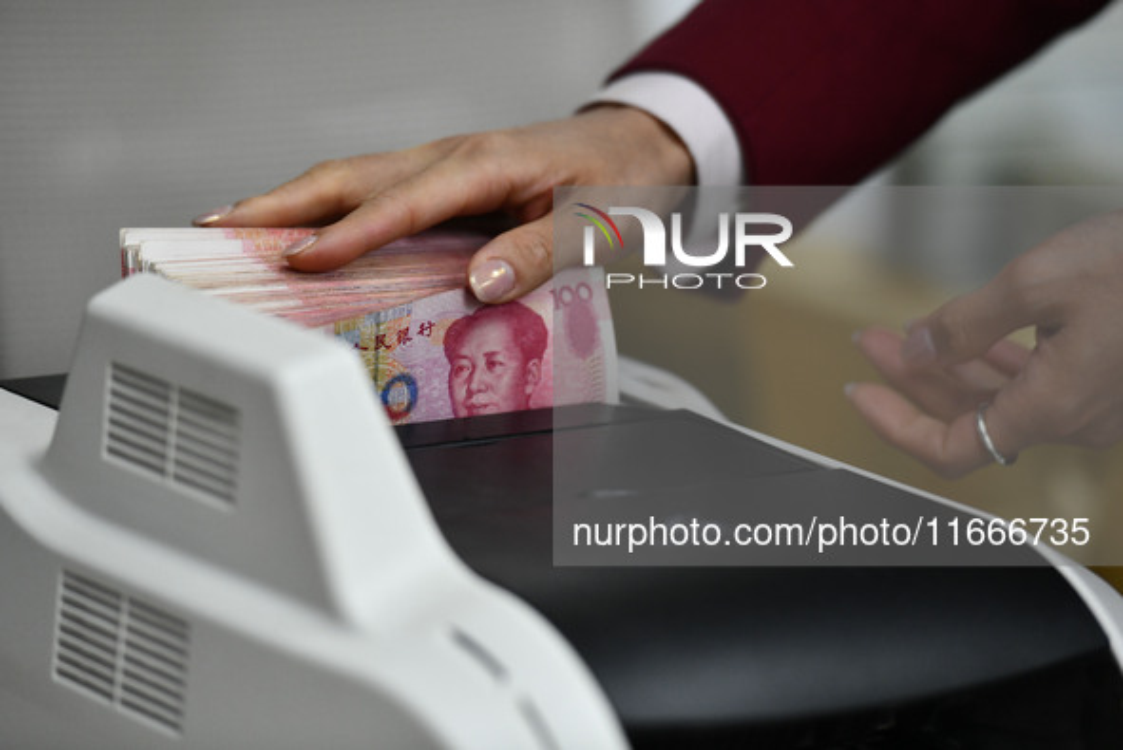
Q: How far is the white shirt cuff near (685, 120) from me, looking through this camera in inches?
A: That's 26.4 in.
